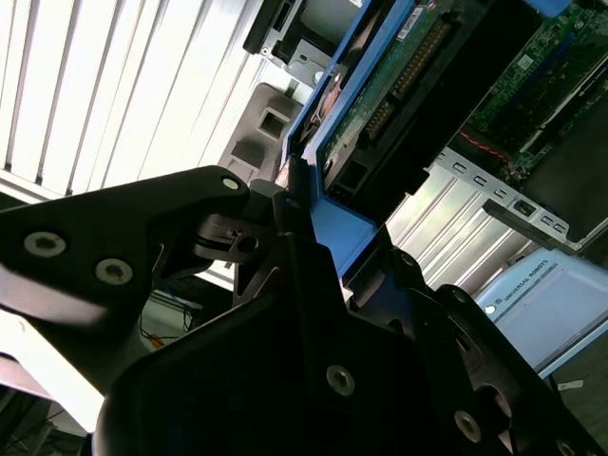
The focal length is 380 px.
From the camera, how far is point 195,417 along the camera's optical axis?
5.7cm

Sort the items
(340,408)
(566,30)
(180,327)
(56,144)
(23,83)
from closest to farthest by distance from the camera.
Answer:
(340,408) → (566,30) → (23,83) → (56,144) → (180,327)

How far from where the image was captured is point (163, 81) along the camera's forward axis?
0.431 meters

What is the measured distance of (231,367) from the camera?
6.6cm

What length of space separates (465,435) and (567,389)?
97.26 inches

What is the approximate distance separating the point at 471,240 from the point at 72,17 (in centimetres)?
56.1

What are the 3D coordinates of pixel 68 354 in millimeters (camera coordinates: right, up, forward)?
(-41, -23, 66)

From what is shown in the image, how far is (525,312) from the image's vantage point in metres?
0.555

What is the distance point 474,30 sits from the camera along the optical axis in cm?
10.6

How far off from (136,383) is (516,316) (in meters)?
0.619

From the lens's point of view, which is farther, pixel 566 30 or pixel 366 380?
pixel 566 30

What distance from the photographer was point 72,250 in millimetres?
71

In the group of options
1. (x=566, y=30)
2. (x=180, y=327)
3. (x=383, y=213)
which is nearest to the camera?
(x=383, y=213)

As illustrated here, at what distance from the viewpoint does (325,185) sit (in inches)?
5.53

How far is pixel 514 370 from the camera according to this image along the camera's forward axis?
0.101 m

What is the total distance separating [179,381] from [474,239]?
1.773ft

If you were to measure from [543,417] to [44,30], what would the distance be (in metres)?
0.532

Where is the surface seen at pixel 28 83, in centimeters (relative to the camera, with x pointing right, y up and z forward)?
(-32.0, 16.7, 43.5)

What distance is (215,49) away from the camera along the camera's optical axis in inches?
16.22

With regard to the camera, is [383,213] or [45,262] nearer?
[45,262]

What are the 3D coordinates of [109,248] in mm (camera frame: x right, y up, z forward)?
(-39, -5, 75)

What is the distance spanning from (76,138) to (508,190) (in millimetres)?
488

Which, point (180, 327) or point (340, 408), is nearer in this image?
point (340, 408)
